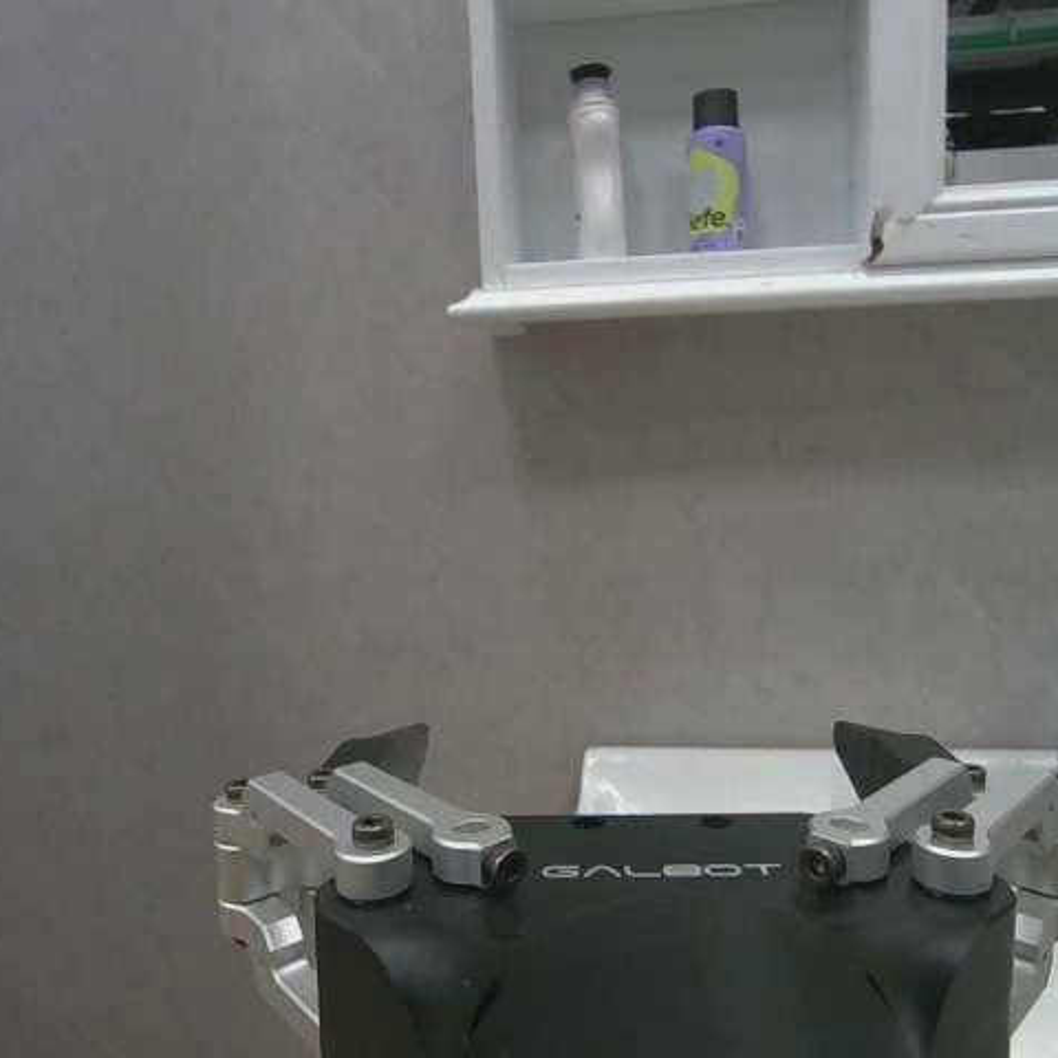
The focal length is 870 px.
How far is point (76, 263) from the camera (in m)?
0.728
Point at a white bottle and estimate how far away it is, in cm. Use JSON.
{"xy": [598, 166], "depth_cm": 61.5}
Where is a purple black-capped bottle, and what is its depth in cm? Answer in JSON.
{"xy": [717, 177], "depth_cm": 59.7}
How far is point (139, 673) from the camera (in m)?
0.784
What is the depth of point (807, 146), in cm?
69.1
